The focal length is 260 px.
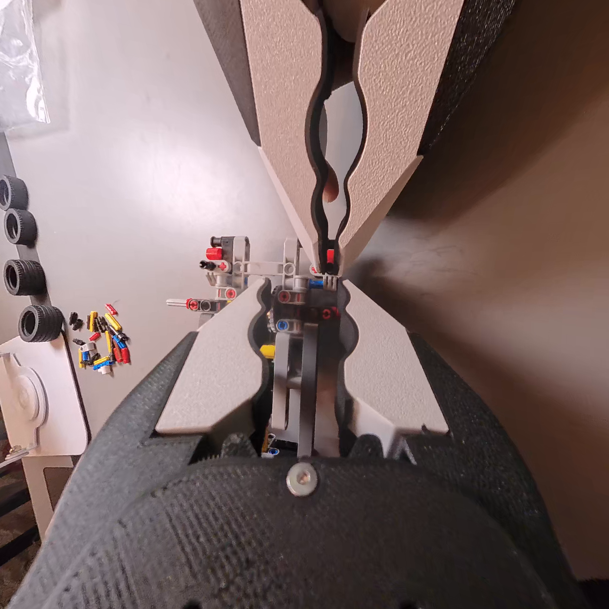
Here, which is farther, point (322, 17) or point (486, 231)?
point (486, 231)

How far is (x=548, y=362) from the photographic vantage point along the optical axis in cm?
12.9

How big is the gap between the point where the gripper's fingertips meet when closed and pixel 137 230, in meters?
0.191

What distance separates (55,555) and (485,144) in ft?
0.673

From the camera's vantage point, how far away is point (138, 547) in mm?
42

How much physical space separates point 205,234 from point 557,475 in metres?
0.269

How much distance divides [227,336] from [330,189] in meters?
0.103

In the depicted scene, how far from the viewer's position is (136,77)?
226 millimetres

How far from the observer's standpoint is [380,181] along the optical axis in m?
0.096

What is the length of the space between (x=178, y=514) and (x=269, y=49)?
0.125m

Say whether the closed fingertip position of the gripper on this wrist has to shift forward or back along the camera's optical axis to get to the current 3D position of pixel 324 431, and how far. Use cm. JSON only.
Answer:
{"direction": "forward", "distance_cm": 3.0}

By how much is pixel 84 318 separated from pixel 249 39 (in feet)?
1.084

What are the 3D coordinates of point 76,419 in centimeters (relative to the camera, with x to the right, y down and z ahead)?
(-27.6, 14.0, 31.0)

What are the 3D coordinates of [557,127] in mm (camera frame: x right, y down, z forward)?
(119, -83, 120)

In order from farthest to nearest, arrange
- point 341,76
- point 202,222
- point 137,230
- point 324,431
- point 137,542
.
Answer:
point 137,230, point 202,222, point 324,431, point 341,76, point 137,542

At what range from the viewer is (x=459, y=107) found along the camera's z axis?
0.135 m

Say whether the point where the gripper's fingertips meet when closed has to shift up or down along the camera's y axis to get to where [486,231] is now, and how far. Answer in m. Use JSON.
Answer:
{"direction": "up", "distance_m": 0.024}

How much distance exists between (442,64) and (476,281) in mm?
101

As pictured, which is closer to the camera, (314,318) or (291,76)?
(291,76)

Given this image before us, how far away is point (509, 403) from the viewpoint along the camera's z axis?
0.450 feet

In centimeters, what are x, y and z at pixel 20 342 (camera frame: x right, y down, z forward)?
(-38.9, 5.2, 35.0)

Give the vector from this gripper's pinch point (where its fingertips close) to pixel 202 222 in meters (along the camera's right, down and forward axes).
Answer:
(-0.084, -0.054, 0.058)

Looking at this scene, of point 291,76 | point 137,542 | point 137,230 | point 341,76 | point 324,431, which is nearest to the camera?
point 137,542

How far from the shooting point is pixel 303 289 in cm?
14.0

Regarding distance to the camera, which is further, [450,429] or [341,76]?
[341,76]

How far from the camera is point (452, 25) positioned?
0.228 ft

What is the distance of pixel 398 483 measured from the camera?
0.163 ft
